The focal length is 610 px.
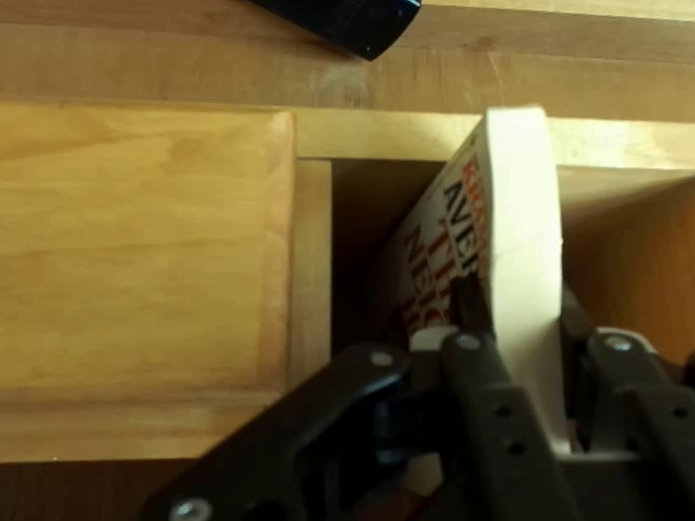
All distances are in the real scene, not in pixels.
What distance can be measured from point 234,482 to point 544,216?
3.71 inches

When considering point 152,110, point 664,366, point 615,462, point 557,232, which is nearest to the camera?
point 615,462

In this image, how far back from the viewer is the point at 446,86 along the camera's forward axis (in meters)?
0.360

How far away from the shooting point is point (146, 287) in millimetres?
157

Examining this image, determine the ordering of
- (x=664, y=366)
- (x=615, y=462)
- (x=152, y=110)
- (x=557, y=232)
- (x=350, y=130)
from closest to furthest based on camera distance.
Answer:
(x=615, y=462)
(x=664, y=366)
(x=557, y=232)
(x=152, y=110)
(x=350, y=130)

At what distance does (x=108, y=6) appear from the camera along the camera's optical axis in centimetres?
34.1

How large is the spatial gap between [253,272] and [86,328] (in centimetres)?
4.1

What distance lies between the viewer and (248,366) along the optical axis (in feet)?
0.502

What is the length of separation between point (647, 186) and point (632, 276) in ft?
0.177

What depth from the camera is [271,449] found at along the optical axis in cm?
9.5

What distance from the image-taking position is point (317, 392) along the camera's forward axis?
0.359 feet

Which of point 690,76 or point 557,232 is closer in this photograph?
point 557,232

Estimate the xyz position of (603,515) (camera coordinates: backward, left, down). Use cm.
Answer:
(-8.2, -3.5, 3.5)

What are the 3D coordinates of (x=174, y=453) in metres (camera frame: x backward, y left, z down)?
(-0.164, 0.045, 0.050)

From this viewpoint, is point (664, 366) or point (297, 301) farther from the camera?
point (297, 301)

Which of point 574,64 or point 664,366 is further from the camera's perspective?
point 574,64

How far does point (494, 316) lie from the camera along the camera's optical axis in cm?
14.2

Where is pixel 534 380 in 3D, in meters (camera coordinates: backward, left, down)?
(-0.141, -0.044, 0.028)

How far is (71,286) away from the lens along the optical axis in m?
0.156

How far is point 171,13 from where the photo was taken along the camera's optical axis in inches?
13.50

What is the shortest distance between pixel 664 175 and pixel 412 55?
20.2 cm

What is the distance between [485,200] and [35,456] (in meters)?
0.131

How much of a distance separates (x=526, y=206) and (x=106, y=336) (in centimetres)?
10.7
